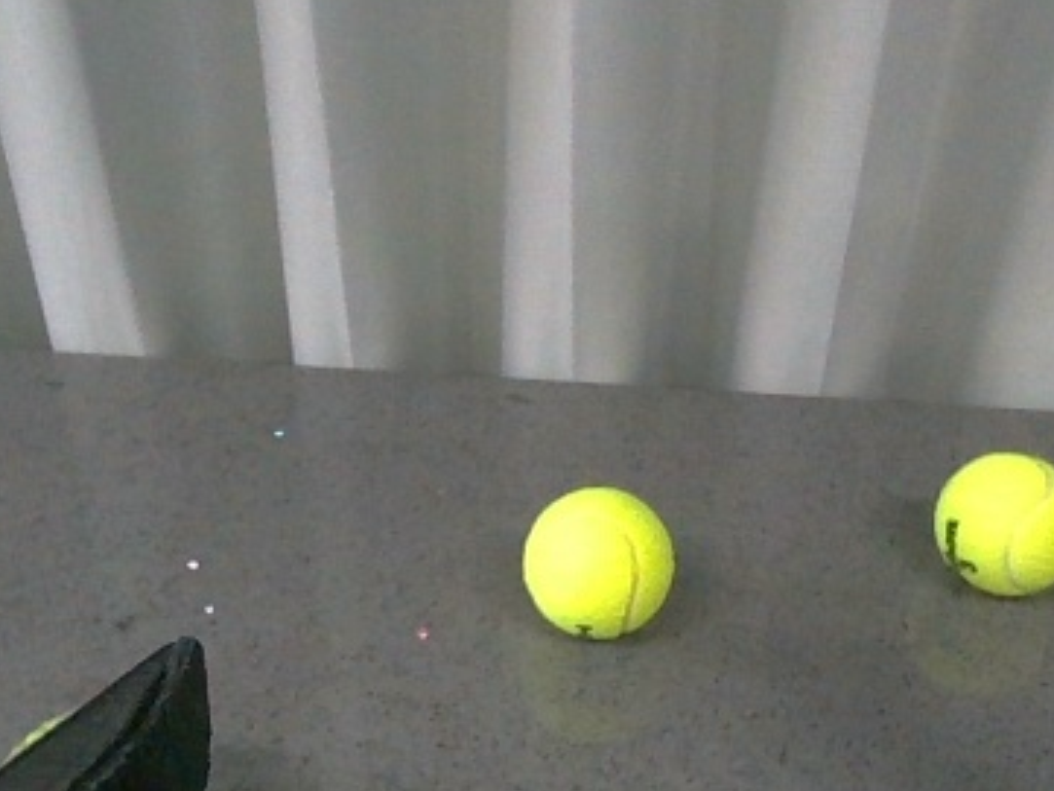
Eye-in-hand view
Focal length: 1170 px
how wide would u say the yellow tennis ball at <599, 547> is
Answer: approx. 6.7 centimeters
